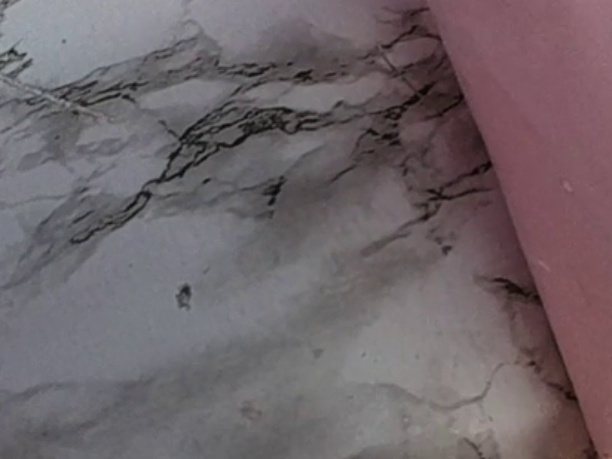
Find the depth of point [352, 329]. 109 millimetres.
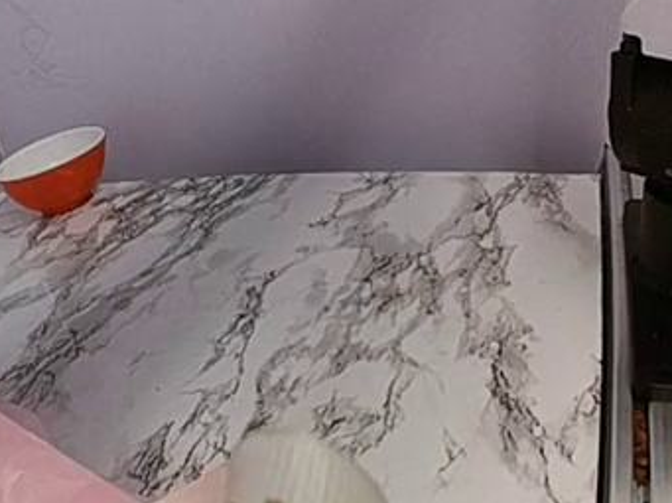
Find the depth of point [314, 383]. 339 millimetres.
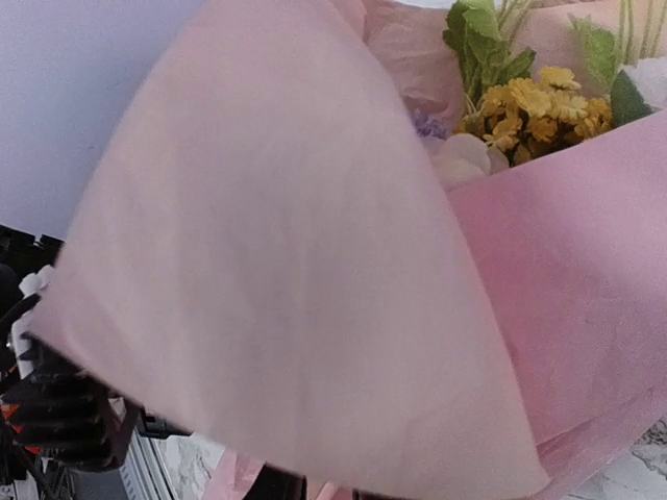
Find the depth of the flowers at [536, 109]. 147 millimetres.
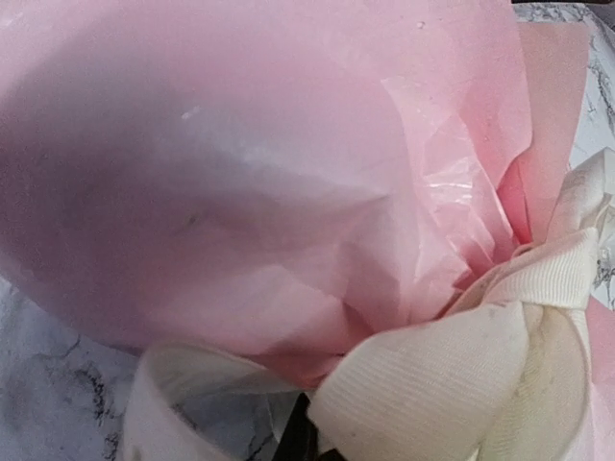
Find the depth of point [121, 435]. 88 millimetres.
